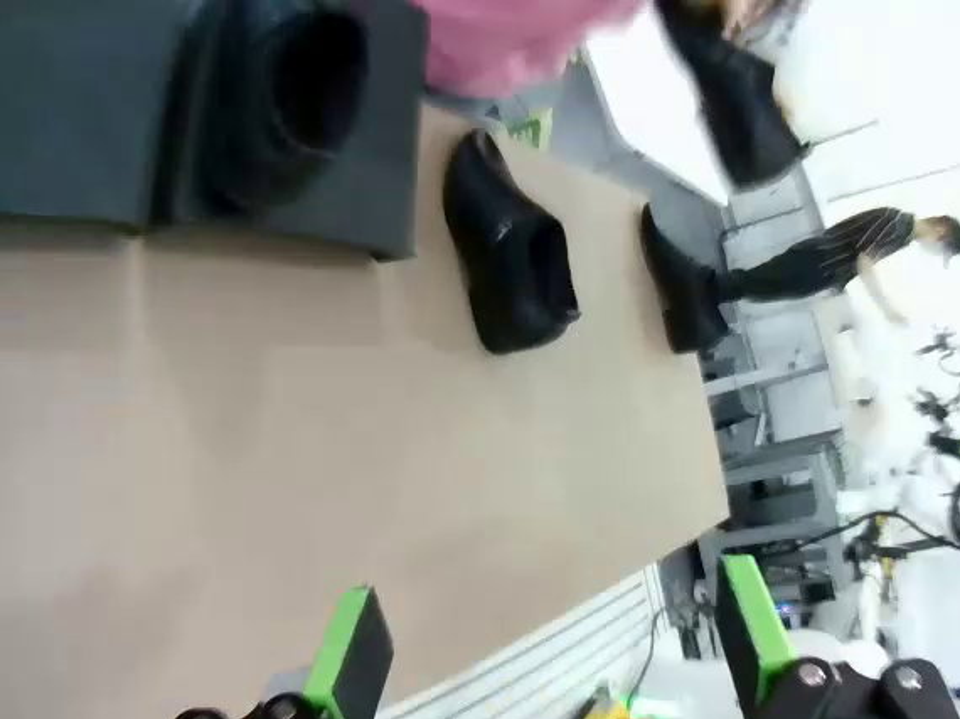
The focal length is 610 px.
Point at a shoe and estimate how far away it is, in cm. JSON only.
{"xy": [511, 243], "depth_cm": 58.7}
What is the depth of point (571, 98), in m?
2.72
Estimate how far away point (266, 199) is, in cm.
33.8
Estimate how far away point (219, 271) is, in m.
0.41
